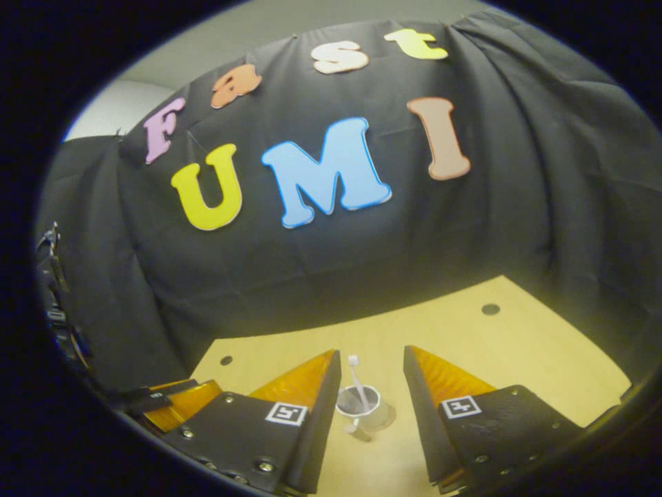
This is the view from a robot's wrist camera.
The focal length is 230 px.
Q1. is the pale yellow wooden desk @ column 516, row 348 nearer to camera compared to the spot at column 221, row 238
(Y/N)
A1. Y

Q2. Where along the depth axis is the spot at column 203, row 371, counting from the camera?
A2. 23.4 inches

Q3. hey which is further back, the spot at column 331, row 187 or the spot at column 234, row 253
A3. the spot at column 234, row 253

Q4. Now find how far the pale yellow wooden desk @ column 516, row 348 is from the spot at column 203, row 371.
A4. 36.7 inches

Q5. I want to know how far the spot at column 286, row 352 is from the camera.
A5. 24.2 inches

Q6. Report the depth value at the spot at column 272, row 227.
A6. 27.6 inches

Q7. depth from camera for the spot at column 250, row 171
A7. 25.8 inches

